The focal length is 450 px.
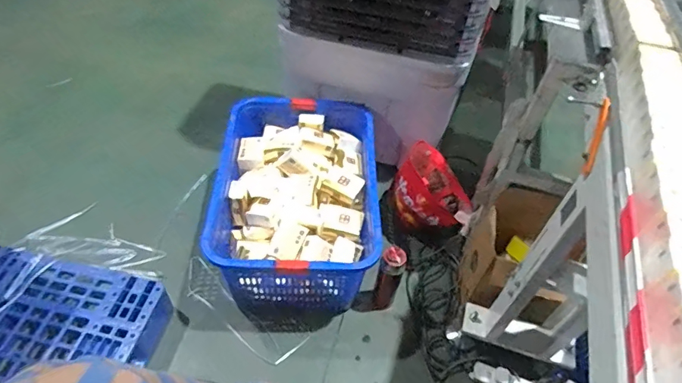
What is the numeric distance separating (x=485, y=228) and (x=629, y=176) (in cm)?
73.5

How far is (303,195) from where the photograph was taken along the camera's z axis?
1485 millimetres

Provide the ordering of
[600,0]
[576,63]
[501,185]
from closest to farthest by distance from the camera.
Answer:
[576,63], [600,0], [501,185]

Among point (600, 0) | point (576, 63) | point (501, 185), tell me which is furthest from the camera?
point (501, 185)

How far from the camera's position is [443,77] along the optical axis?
1.492 meters

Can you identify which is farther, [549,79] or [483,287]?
[483,287]

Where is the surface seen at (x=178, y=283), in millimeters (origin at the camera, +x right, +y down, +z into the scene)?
(-559, 318, 1548)

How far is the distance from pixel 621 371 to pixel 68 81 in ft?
7.631

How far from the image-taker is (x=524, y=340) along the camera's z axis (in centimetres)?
134.3

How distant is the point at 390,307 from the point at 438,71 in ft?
2.648

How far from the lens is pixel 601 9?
1.091m

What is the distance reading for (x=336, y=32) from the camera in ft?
4.948

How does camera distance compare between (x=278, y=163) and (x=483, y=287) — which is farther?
(x=278, y=163)

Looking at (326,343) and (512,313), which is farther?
(326,343)

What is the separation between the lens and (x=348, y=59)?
155.2 cm

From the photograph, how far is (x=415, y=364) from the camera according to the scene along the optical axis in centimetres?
140.1

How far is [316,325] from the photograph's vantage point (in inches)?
57.88

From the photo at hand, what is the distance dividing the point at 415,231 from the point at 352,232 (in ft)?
1.011

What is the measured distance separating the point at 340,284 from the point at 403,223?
40.4 centimetres

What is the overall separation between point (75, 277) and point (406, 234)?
3.529ft

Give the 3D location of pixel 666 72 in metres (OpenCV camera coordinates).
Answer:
(0.618, -0.225, 0.854)

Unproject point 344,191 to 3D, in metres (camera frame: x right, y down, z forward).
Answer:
(0.012, 0.001, 1.448)

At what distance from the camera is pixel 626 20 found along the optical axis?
3.295 ft
